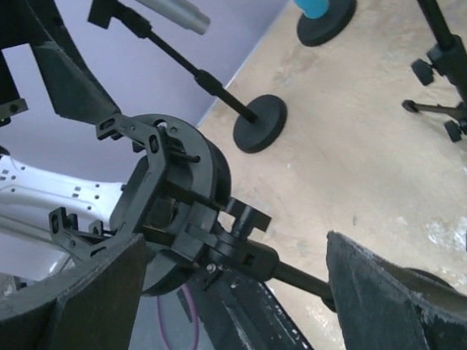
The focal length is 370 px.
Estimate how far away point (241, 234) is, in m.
0.19
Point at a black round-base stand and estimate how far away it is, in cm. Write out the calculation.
Position in the image: (256, 133)
Edges: (241, 150), (279, 98)
Span in pixels = √((279 − 241)² + (150 − 98)²) = 64 px
Real span ≈ 10.6 cm
Distance = focal length × real span ÷ span in pixels = 370 × 10.6 ÷ 64 = 61.3 cm
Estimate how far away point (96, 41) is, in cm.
66.7
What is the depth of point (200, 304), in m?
0.55
